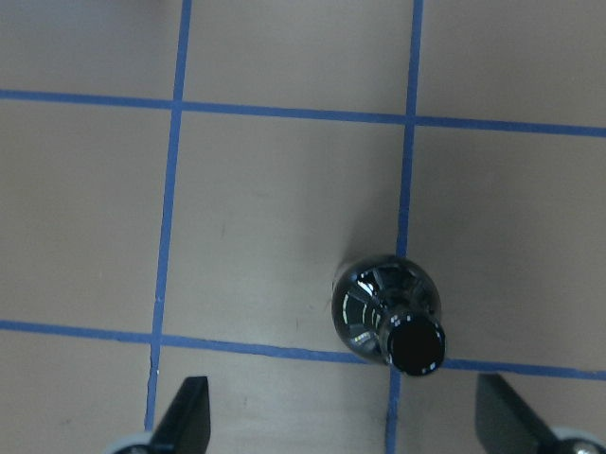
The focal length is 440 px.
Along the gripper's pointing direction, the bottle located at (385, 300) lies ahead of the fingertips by 5.2 in.
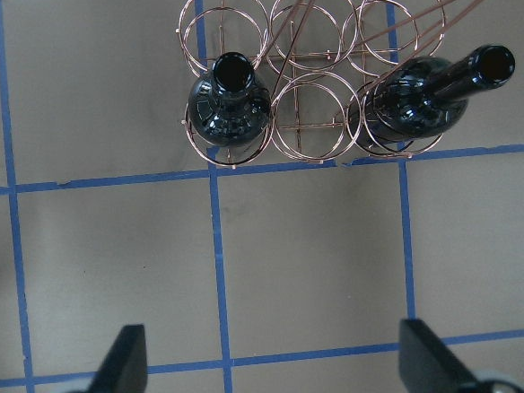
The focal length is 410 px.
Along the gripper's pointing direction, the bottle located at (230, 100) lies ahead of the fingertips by 5.1 in.
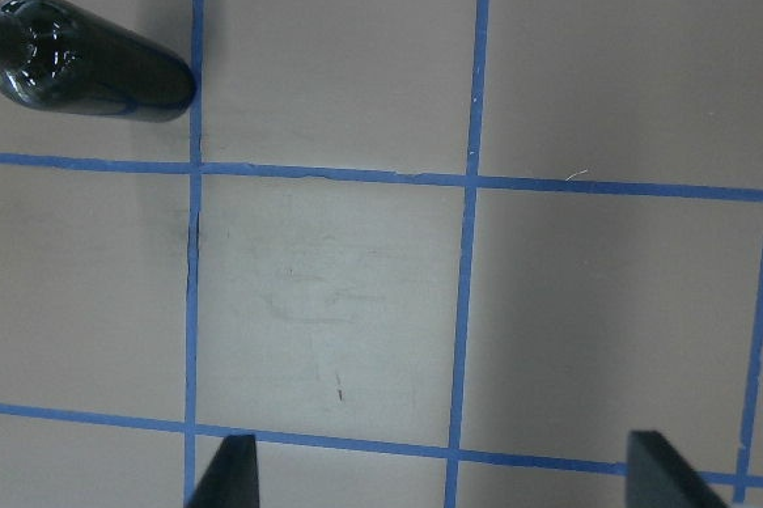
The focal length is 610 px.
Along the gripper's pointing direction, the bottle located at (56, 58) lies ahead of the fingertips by 8.5 in.
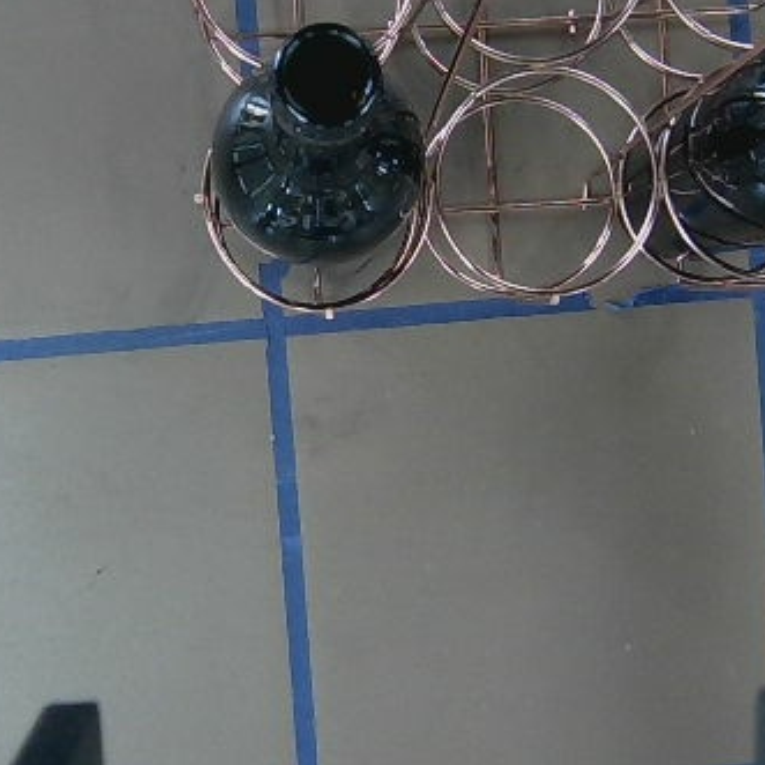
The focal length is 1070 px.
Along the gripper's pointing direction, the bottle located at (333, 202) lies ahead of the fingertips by 7.1 in.
